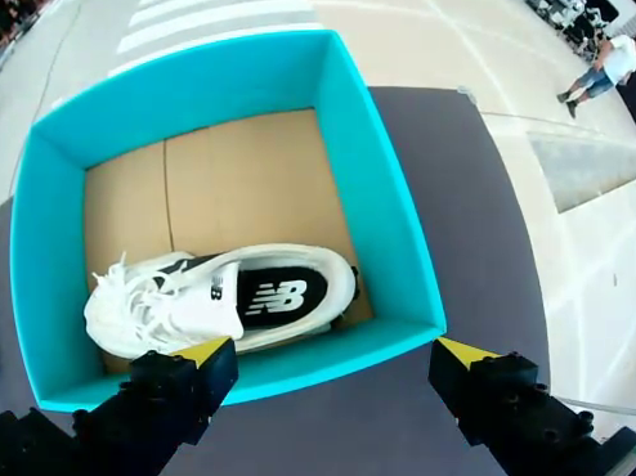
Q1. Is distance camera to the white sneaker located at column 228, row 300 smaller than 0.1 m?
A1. No

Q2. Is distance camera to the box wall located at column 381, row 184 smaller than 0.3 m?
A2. Yes

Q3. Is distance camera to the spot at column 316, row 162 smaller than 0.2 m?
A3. No

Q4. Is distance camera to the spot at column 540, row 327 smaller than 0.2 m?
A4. No

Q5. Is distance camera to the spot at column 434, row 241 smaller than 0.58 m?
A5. Yes

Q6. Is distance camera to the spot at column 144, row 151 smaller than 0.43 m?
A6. Yes

